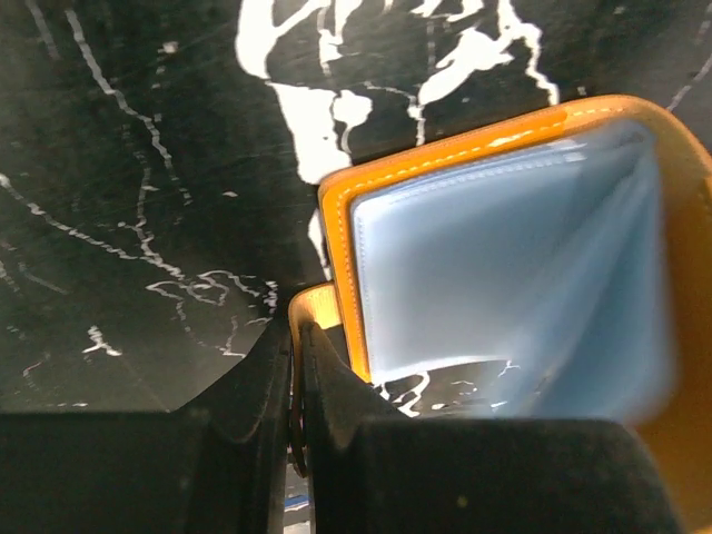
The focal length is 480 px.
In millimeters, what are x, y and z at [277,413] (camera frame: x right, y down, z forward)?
(-13, 24, 79)

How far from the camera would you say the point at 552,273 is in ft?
0.499

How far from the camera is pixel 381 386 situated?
0.672 ft

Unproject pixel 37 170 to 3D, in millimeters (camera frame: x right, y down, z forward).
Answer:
(-59, -18, 83)

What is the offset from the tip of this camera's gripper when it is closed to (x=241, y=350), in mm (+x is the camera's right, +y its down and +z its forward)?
(-18, 8, 3)

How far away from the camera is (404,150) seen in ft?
0.357

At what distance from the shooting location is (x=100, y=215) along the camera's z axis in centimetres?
9.5

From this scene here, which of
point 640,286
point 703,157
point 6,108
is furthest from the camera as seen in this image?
point 640,286

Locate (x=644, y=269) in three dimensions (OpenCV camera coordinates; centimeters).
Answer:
(7.7, 0.1, 13.8)

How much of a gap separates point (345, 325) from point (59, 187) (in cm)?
8.8

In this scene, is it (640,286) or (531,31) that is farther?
(640,286)

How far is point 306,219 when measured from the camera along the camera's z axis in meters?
0.115

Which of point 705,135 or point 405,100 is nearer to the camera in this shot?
point 405,100

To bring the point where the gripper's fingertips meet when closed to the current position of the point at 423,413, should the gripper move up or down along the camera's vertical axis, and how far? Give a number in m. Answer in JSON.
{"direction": "down", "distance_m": 0.054}

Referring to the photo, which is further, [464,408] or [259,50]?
[464,408]

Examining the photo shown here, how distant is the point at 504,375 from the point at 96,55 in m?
0.200

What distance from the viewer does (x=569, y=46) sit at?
102 millimetres

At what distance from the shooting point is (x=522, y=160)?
118 millimetres

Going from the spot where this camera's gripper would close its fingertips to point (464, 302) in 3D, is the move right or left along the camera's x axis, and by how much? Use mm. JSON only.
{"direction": "right", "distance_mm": 52}

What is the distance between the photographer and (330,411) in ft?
0.254

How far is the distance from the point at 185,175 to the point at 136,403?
9.7 cm

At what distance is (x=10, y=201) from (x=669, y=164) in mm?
148

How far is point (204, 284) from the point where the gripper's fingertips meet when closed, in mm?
37

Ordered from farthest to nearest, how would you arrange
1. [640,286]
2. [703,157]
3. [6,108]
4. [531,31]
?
[640,286] > [703,157] > [531,31] > [6,108]

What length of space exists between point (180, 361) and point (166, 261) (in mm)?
47

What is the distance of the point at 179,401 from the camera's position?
6.45 inches
